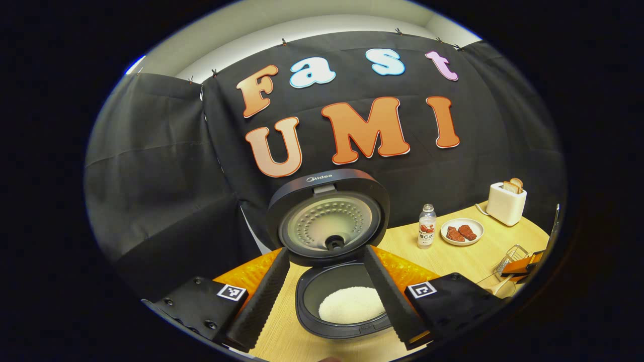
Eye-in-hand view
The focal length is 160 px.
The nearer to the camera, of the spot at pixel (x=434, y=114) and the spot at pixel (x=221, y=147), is the spot at pixel (x=434, y=114).
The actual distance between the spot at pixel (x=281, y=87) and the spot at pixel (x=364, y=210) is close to 795 millimetres.
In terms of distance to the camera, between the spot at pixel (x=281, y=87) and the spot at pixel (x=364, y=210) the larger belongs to the spot at pixel (x=281, y=87).
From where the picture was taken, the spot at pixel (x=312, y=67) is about 626 millimetres away.
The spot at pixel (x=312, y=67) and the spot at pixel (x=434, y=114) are 654 millimetres apart.
